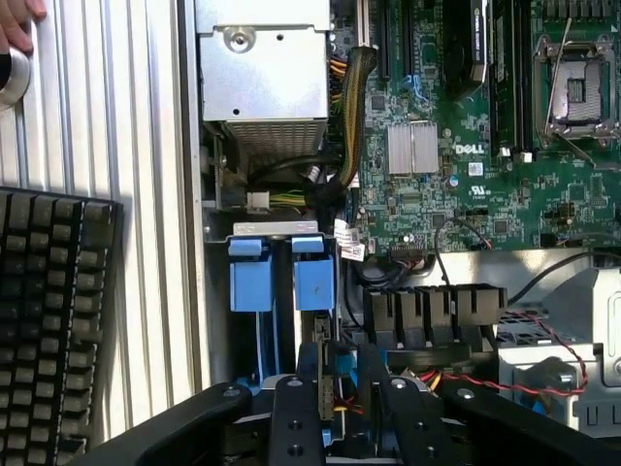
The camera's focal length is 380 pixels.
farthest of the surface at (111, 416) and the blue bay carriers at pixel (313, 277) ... The surface at (111, 416).
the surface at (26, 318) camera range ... 12.6 inches.
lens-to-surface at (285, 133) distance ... 8.7 inches.
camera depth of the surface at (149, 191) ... 14.0 inches.
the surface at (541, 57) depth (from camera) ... 13.5 inches.
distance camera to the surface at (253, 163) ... 11.4 inches.
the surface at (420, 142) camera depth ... 13.1 inches.
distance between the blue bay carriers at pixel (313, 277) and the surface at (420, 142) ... 7.5 inches.
